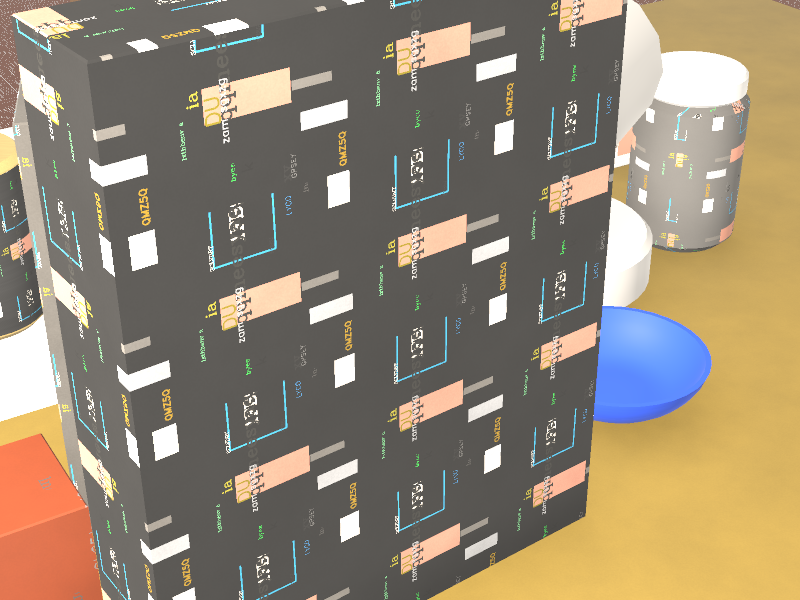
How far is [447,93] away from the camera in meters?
0.481

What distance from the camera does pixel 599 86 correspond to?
528 mm

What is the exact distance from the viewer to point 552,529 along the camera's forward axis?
63.5cm

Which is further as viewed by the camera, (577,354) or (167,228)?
(577,354)

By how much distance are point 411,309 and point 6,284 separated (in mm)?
351

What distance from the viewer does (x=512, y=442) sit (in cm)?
58.8

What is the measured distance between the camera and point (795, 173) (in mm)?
995

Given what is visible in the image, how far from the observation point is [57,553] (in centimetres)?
57.2

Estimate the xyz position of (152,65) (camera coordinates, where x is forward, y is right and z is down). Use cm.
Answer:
(40.4, -7.6, -7.2)

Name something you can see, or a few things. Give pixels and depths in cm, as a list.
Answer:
- jar [690, 151]: 84.4 cm

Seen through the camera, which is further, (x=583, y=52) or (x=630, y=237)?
(x=630, y=237)

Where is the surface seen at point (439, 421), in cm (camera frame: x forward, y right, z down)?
(55.2, 1.7, 5.1)

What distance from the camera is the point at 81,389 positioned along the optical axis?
0.492m

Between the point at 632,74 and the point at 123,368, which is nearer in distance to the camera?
the point at 123,368

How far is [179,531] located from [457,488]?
13.9 cm

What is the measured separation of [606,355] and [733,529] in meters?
0.153

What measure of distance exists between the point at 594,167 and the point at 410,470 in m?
0.148

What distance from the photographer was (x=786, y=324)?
805 mm
